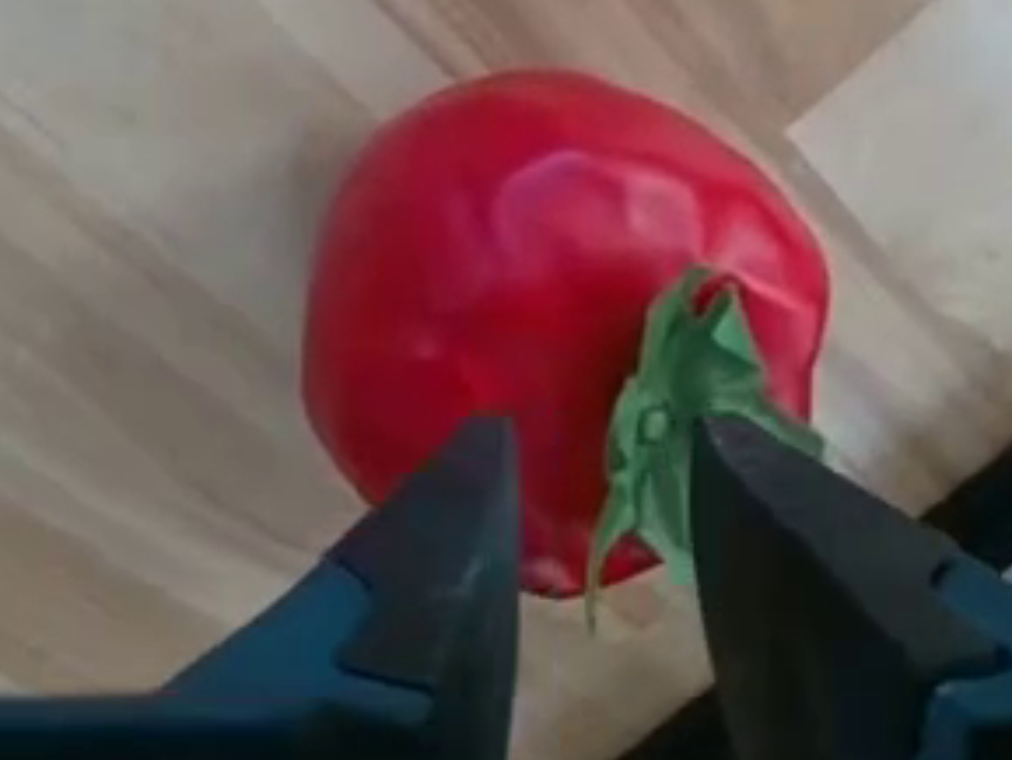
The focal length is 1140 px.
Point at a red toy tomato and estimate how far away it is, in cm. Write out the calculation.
Pixel: (551, 334)
Edges: (341, 468), (743, 158)
Size in pixels = √((743 − 341)² + (468 − 158)²) = 508 px
Real size ≈ 6.2 cm
Depth = focal length × real size ÷ size in pixels = 1140 × 6.2 ÷ 508 = 13.9 cm
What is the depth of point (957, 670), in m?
0.060
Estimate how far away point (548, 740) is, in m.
0.237
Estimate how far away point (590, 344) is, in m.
0.127
